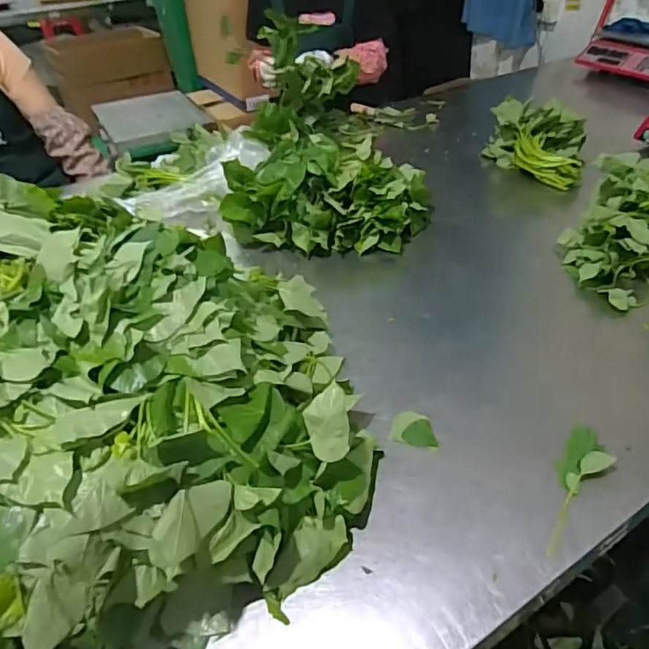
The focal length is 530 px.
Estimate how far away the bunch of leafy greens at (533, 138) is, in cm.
118.8
